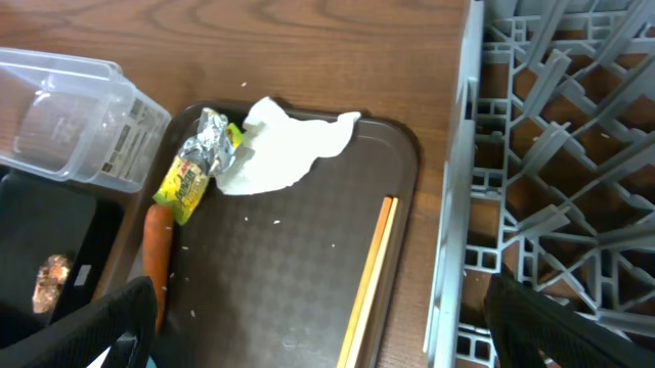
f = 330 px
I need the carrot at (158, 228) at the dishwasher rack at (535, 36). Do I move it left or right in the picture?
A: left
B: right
B
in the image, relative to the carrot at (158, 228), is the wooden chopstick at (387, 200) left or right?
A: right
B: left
A
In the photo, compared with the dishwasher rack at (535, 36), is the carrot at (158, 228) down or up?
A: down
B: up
A
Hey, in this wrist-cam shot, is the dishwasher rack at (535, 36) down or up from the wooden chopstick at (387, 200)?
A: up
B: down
A
